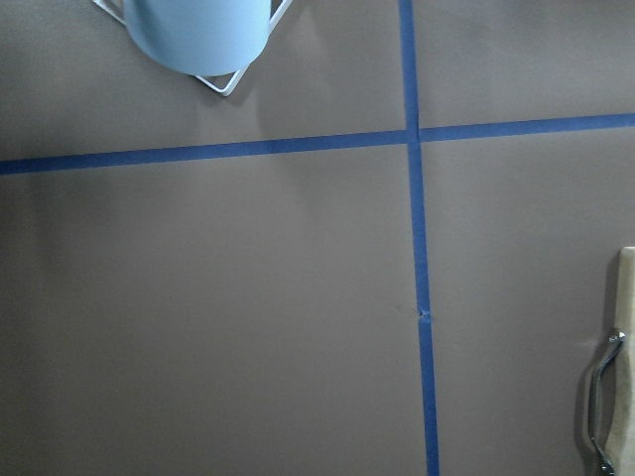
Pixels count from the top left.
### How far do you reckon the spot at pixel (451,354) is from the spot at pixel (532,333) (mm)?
64 mm

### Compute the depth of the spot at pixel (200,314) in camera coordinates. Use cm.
34.8 cm

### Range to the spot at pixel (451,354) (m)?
0.355 m

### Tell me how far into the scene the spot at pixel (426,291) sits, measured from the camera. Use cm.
34.9 cm

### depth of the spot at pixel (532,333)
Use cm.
35.4 cm

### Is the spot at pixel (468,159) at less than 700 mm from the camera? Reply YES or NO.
YES

